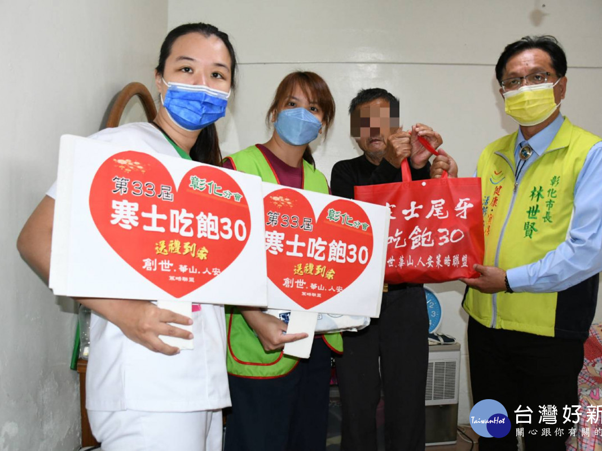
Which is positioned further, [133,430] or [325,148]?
[325,148]

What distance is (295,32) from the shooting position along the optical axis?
3.25 m

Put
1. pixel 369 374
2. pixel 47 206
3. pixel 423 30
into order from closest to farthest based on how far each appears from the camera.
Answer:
pixel 47 206 → pixel 369 374 → pixel 423 30

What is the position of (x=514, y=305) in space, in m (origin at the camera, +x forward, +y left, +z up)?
(1.75, -0.78, -0.29)

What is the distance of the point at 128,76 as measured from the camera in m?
2.40

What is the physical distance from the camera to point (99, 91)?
6.55 feet

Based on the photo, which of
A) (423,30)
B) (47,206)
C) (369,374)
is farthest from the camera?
(423,30)

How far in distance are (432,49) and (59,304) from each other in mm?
2795

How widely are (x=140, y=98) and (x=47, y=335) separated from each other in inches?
51.7

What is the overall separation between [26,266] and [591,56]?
3.63 metres

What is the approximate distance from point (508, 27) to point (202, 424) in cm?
328

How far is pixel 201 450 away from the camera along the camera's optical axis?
1.09 metres

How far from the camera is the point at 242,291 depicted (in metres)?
1.11

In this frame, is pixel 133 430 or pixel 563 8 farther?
pixel 563 8

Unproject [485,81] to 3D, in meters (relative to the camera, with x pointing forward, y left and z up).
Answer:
(3.31, -1.28, 1.00)

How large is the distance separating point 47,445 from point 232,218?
3.83ft

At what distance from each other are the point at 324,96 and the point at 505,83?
2.36 ft

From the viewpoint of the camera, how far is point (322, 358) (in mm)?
1626

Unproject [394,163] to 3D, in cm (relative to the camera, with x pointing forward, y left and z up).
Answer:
(184, -36, 24)

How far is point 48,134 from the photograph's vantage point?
1.54 meters

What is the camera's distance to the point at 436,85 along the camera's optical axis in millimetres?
3306

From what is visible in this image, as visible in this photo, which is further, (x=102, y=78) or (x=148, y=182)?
(x=102, y=78)

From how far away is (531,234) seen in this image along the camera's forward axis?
1715mm
